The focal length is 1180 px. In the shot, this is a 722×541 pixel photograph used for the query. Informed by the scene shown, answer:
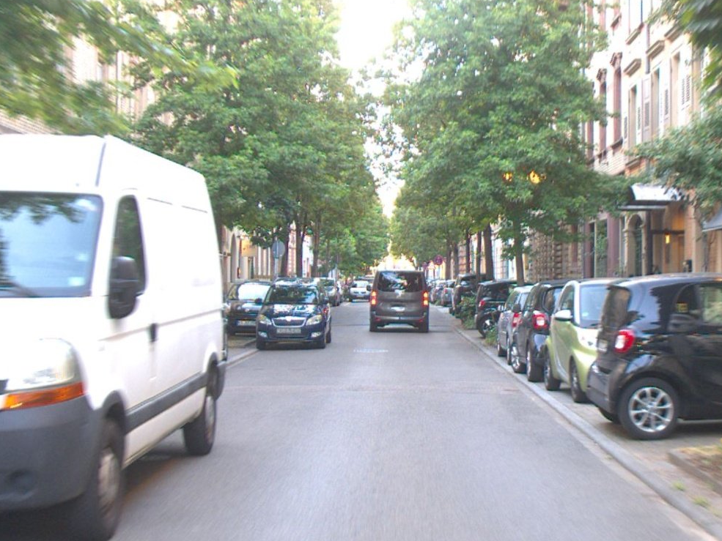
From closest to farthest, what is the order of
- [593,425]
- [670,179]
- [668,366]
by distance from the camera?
[668,366] < [593,425] < [670,179]

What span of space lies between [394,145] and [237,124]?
1035cm

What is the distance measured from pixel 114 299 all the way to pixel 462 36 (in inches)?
877

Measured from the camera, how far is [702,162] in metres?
22.5

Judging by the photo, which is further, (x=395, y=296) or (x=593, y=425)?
(x=395, y=296)

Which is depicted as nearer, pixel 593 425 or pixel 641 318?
pixel 641 318

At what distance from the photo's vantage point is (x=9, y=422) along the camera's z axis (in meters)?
6.35

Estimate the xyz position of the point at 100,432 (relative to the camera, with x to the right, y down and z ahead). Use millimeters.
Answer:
(-1437, 854, 6649)

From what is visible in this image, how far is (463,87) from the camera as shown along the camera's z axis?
27.1 metres

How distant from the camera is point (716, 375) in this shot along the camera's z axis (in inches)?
445

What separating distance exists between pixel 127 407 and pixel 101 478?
631 millimetres

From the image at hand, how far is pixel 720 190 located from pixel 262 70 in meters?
11.0

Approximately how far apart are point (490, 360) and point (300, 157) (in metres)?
7.07

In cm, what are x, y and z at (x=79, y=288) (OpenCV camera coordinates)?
(-164, 10, 702)

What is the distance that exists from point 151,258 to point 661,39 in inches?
969

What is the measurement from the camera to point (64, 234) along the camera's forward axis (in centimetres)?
842

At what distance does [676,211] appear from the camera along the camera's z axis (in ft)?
95.5

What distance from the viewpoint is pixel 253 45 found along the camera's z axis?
92.7ft

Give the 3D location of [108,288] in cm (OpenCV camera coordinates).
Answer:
(-150, 10, 714)

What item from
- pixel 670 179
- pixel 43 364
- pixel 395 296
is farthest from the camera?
pixel 395 296

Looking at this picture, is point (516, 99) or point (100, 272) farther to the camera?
point (516, 99)

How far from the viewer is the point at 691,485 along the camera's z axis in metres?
8.79

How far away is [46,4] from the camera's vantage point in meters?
9.19
